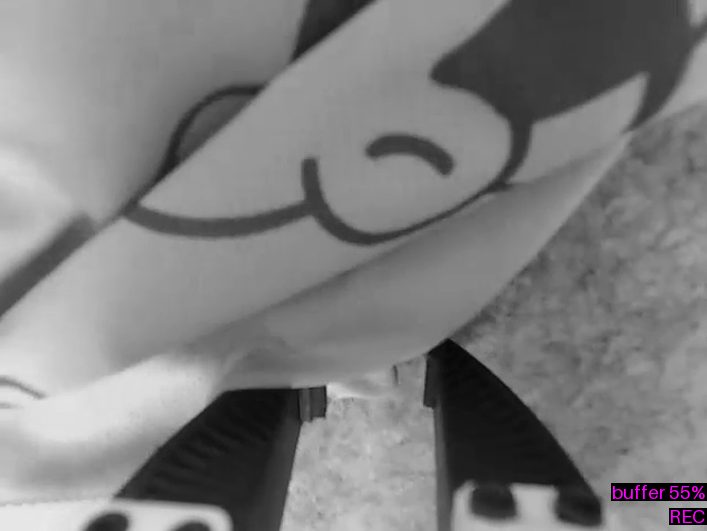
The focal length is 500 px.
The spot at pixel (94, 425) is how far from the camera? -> 123 mm
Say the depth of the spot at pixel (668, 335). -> 128 mm
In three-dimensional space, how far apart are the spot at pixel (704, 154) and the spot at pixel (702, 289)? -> 35 mm
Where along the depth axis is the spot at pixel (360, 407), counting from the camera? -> 135 mm
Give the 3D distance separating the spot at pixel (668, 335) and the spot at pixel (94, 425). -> 146 mm
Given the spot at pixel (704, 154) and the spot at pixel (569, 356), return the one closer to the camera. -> The spot at pixel (704, 154)
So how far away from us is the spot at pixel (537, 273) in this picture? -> 117 mm
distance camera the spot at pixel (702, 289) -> 121 mm
